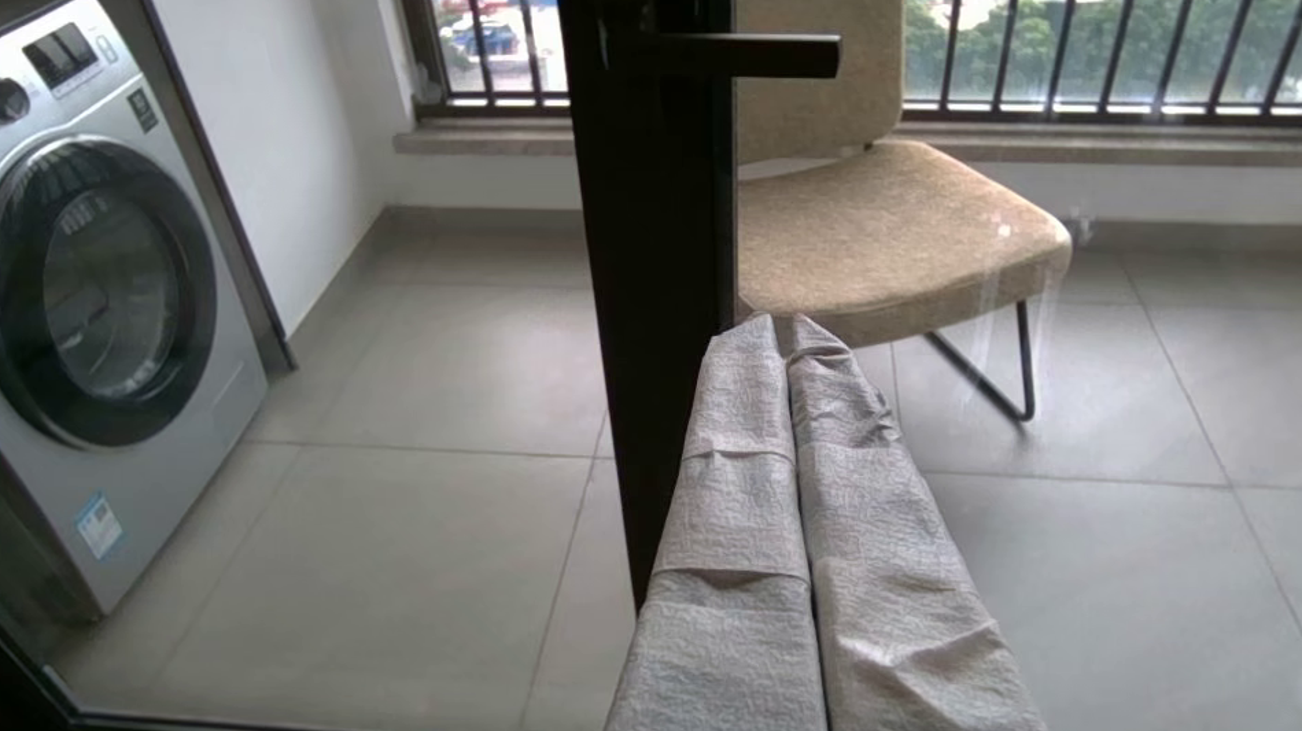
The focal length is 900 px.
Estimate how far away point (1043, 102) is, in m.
2.054
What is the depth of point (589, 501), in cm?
161.1
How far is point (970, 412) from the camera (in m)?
1.737
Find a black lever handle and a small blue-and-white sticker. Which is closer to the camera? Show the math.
Black lever handle: at (700, 54), depth ≈ 43.7 cm
Small blue-and-white sticker: at (96, 523), depth ≈ 136.6 cm
Depths: 43.7 < 136.6
Closer: black lever handle
